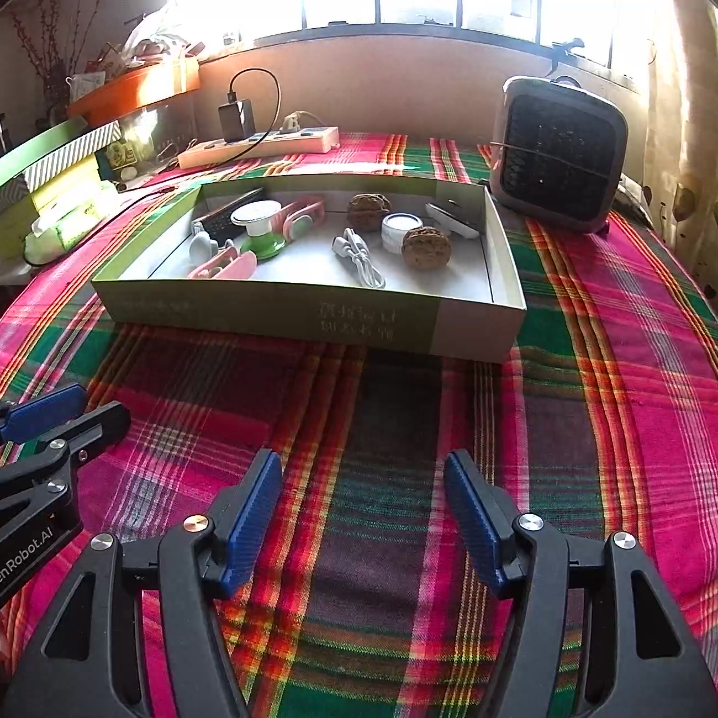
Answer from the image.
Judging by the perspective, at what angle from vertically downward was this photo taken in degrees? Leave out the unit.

40

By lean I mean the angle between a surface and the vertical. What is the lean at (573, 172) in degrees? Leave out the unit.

3

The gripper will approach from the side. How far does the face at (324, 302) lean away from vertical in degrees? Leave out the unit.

1

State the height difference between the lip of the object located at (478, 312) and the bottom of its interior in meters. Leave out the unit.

0.035

